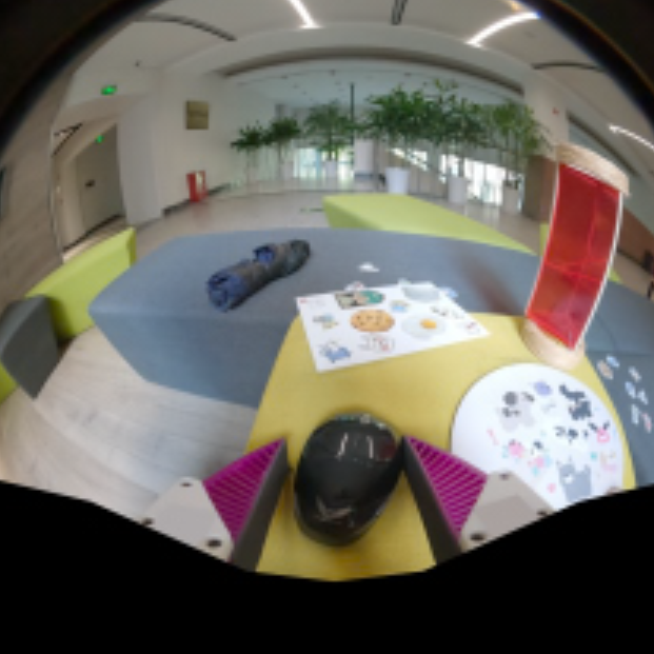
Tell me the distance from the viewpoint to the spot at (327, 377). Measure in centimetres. 25.5 cm
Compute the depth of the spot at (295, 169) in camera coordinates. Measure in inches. 211.3 in
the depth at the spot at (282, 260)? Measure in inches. 19.9 in
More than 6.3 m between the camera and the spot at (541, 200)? no
